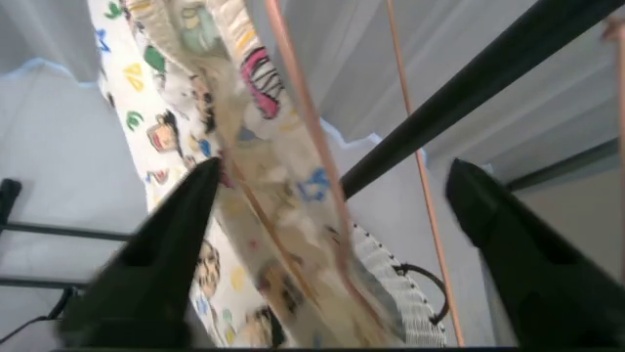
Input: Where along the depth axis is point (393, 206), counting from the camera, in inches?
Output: 49.5
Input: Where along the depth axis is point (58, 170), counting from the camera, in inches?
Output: 37.2
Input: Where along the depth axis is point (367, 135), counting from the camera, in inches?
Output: 50.3
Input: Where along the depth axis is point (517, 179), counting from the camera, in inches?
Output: 54.4
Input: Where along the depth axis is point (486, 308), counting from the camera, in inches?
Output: 47.5
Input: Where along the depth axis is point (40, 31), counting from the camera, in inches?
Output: 35.2
